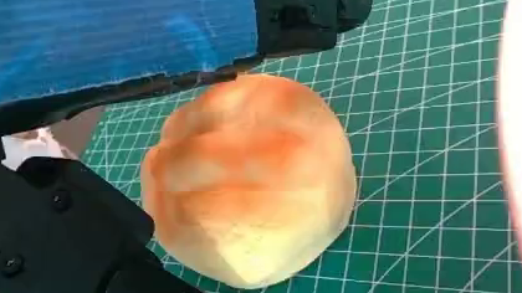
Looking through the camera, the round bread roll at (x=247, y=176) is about 15 cm away.
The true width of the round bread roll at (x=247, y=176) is 7 cm.
